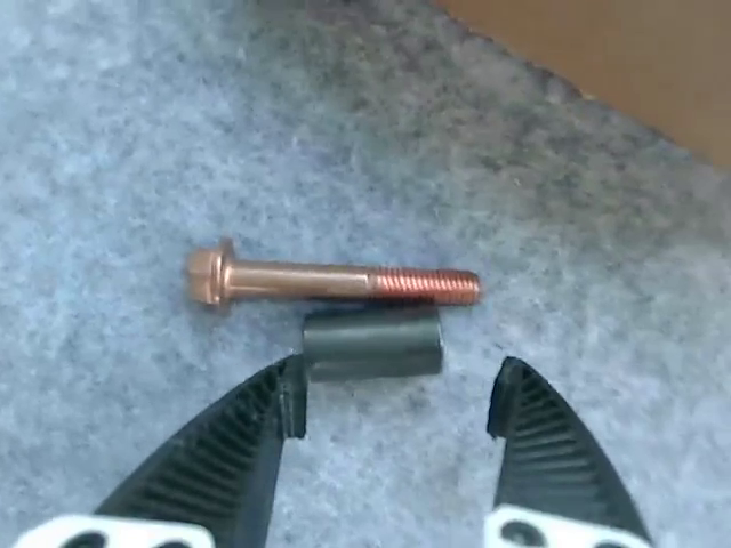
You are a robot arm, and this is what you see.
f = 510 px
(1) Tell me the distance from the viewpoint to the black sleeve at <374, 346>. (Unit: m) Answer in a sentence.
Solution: From the viewpoint of this photo, the black sleeve at <374, 346> is 0.134 m away.
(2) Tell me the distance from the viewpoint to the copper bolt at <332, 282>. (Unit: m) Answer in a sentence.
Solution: From the viewpoint of this photo, the copper bolt at <332, 282> is 0.136 m away.
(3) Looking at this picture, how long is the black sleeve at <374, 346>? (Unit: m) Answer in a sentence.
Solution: Based on the photo, the length of the black sleeve at <374, 346> is estimated at 0.037 m.
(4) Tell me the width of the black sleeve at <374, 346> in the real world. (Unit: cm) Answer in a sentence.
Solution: Edge to edge, the black sleeve at <374, 346> spans 1.8 cm.
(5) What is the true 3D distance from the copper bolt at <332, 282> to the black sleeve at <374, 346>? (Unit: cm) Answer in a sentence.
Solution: The 3D distance between the copper bolt at <332, 282> and the black sleeve at <374, 346> comes to 2.0 cm.
